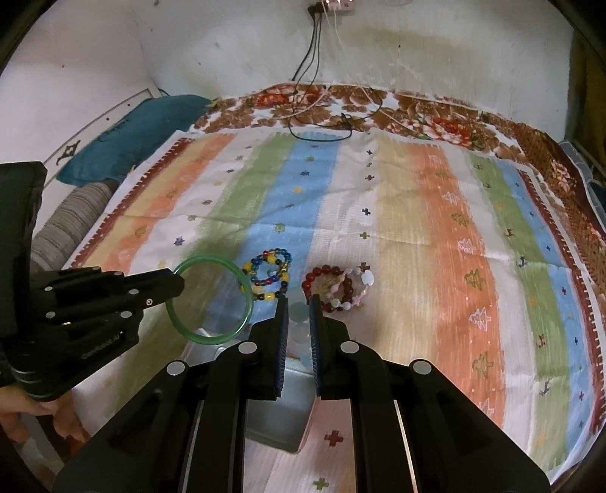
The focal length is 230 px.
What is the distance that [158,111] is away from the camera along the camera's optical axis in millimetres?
696

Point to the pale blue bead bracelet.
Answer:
(297,315)

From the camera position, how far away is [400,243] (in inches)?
13.64

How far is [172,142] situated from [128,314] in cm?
84.7

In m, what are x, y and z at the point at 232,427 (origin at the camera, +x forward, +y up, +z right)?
(0.044, -0.046, -0.018)

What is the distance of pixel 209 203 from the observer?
0.460 meters

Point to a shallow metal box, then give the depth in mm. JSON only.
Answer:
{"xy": [280, 410], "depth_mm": 213}

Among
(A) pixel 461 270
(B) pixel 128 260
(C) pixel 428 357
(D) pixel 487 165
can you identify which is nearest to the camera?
(C) pixel 428 357

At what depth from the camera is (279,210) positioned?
426 mm

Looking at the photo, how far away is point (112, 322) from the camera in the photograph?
83mm

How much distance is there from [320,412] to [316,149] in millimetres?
558

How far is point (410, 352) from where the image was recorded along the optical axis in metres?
0.241

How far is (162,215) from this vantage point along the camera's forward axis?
17.86 inches

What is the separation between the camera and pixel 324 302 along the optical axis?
0.985 feet

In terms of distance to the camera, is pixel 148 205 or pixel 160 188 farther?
pixel 160 188

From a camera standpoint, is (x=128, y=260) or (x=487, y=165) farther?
(x=487, y=165)

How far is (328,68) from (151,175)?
75.5cm

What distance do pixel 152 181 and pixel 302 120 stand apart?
51.5 centimetres

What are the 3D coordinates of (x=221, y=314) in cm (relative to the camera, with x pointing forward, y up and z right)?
(30.0, -9.2, -11.3)
